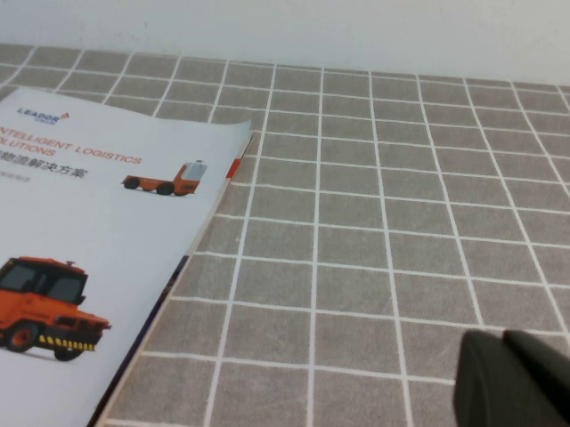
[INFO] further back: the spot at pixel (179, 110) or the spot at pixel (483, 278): the spot at pixel (179, 110)
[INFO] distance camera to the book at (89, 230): 350 mm
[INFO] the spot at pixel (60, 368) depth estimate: 273 mm
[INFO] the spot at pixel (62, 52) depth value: 545 mm
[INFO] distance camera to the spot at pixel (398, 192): 408 mm
